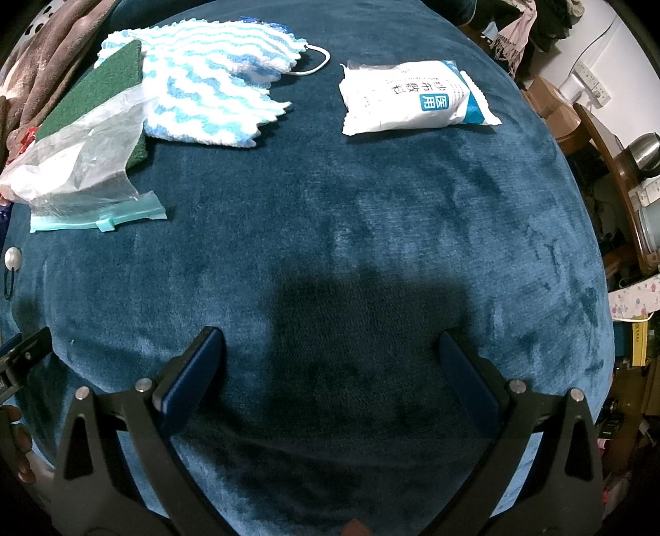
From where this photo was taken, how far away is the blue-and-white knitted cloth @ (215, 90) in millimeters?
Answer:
100
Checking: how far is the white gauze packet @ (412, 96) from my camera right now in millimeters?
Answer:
105
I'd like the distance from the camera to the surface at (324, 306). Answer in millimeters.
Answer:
93
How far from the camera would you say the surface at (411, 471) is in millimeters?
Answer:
74
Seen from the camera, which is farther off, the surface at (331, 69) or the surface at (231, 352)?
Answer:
surface at (331, 69)
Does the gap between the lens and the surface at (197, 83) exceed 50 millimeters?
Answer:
Yes
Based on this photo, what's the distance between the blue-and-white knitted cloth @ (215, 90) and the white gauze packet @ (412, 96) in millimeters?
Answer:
103
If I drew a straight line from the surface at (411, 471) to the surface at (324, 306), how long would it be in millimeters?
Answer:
82
